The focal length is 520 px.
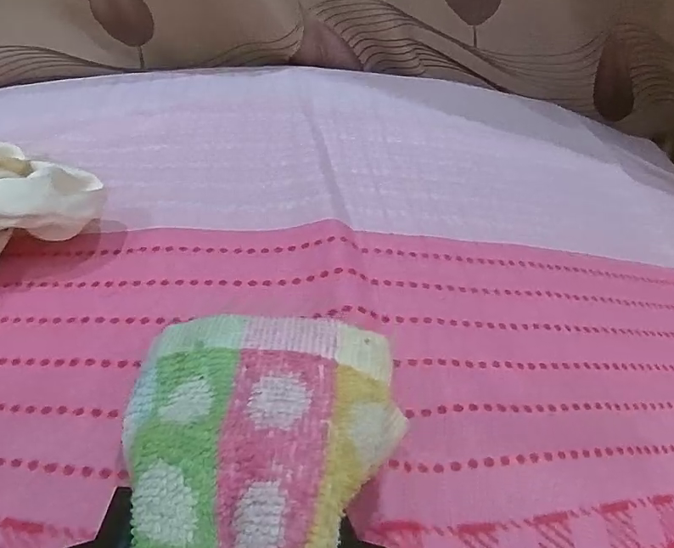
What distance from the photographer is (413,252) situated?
0.216 m

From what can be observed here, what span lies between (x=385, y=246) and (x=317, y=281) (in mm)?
40

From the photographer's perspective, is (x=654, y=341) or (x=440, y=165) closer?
(x=654, y=341)

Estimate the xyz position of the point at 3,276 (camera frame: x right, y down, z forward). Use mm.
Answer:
(-128, -3, 174)

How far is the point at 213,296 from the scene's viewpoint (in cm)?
17.9

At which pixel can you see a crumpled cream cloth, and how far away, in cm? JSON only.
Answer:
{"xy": [9, 200], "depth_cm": 15.6}

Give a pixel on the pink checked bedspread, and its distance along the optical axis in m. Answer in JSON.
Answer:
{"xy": [612, 404], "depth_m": 0.168}

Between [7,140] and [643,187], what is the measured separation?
42.4cm

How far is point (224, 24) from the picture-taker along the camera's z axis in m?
0.341

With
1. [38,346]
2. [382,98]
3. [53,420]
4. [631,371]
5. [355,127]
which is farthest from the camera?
[382,98]

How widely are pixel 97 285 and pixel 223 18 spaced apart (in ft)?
0.810

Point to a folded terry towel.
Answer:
(230,438)

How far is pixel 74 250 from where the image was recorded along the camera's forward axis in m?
0.191

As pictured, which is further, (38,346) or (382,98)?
(382,98)

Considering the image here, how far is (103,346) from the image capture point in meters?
0.155

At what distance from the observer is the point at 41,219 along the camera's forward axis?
165mm

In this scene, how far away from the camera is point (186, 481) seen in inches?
3.51

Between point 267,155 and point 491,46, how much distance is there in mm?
253

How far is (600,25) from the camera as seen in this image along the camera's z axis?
383mm

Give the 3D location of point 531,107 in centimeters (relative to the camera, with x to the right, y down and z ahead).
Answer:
(16.5, -14.1, 40.0)
